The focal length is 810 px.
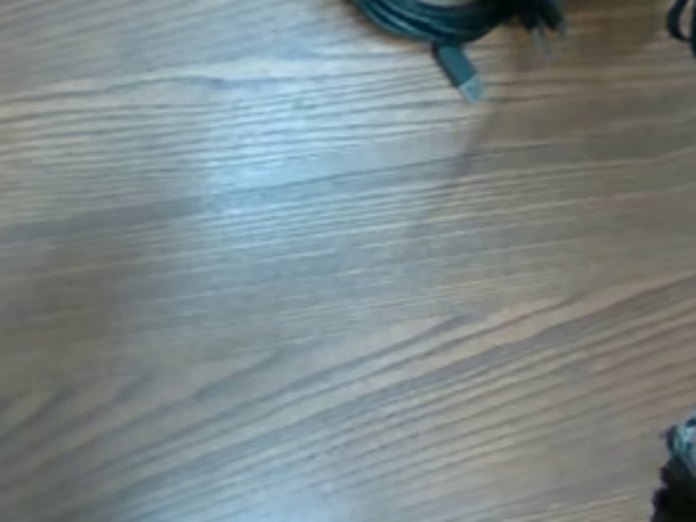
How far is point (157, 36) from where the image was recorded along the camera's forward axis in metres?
0.435

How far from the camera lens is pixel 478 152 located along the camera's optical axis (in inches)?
18.74

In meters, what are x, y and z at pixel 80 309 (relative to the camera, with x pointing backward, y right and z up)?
(-0.434, -0.147, -0.026)

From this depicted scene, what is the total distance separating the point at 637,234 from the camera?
49.9 centimetres

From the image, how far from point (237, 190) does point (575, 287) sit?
0.207m

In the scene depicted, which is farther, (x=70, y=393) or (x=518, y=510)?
(x=518, y=510)

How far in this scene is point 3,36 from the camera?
1.371 feet

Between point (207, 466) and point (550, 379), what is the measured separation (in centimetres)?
20.4

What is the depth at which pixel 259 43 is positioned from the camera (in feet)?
1.467

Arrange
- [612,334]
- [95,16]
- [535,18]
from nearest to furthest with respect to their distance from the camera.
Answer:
[95,16]
[535,18]
[612,334]

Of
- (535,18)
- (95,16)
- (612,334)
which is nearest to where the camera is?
(95,16)

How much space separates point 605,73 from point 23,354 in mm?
372

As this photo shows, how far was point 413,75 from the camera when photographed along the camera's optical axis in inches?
18.35

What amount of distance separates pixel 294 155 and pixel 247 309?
0.297ft

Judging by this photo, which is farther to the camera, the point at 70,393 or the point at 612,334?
the point at 612,334

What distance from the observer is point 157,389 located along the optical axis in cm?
44.5

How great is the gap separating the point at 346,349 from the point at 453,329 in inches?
2.50

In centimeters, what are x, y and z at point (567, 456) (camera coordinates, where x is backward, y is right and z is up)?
(-49.6, 12.7, -11.3)

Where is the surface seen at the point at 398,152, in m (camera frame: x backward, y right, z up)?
(-0.466, 0.028, 0.063)

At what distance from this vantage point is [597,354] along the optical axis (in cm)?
49.7

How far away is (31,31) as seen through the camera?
0.421 meters

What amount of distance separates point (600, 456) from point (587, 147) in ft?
0.596

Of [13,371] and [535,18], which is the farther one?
[535,18]
